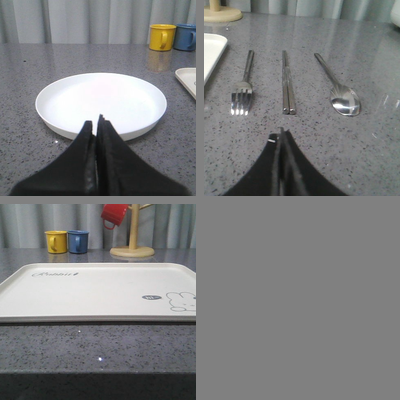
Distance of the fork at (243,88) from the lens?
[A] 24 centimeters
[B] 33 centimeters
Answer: [A] 24 centimeters
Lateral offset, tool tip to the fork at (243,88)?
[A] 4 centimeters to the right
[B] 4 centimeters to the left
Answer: [B] 4 centimeters to the left
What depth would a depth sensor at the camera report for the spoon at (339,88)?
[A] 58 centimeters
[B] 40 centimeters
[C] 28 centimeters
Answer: [C] 28 centimeters
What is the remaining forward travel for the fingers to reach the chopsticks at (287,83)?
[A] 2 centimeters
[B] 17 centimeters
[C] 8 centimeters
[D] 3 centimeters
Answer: [B] 17 centimeters
